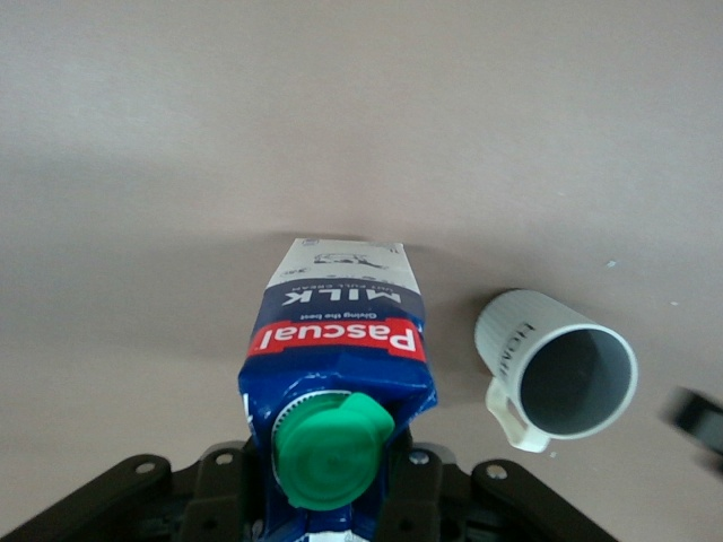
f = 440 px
camera-nearest of the green cap seen at (330, 437) and the cup seen at (521, 330) = the green cap
the green cap seen at (330, 437) width estimate = 3cm
